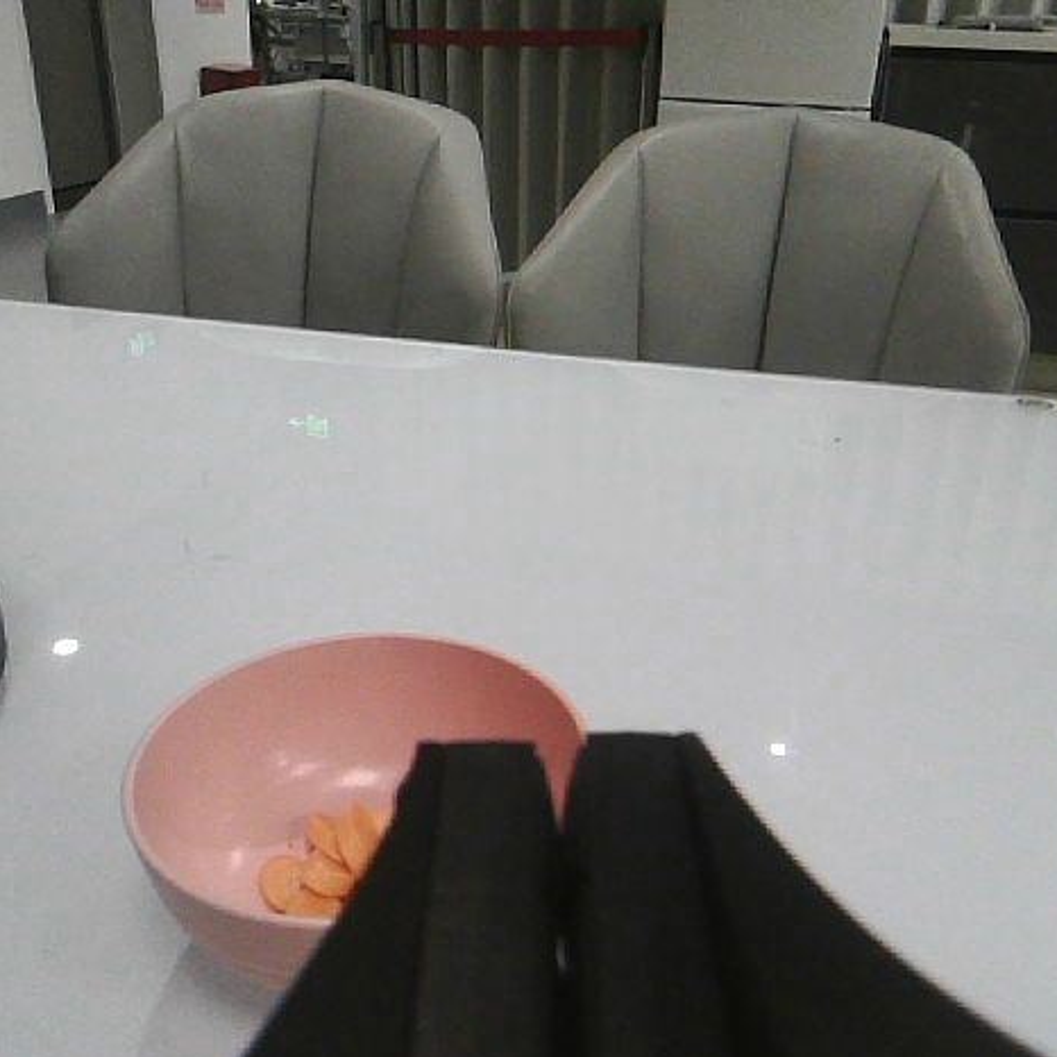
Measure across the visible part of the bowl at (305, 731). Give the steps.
Real span ≈ 13.4 cm
Opposite edges: (158, 888), (516, 661)
Apparent span = √((516 − 158)² + (888 − 661)²) = 424 px
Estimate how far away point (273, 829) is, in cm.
37.2
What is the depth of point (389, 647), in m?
0.400
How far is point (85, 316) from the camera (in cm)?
96.4
